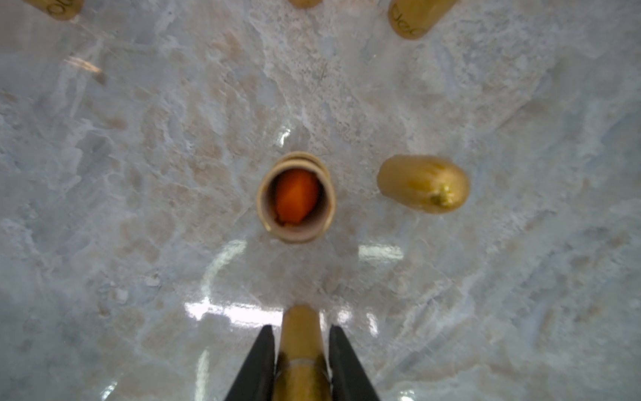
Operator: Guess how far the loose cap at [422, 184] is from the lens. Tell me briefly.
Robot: The loose cap at [422, 184] sits about 3.2 in away.
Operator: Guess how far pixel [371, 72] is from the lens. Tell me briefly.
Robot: Pixel [371, 72] sits about 4.2 in away.
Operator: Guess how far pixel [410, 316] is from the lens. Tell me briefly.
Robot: Pixel [410, 316] sits about 4.9 in away.
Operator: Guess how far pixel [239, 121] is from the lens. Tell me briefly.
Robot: Pixel [239, 121] sits about 4.2 in away.
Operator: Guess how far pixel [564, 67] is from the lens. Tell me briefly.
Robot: Pixel [564, 67] sits about 4.4 in away.
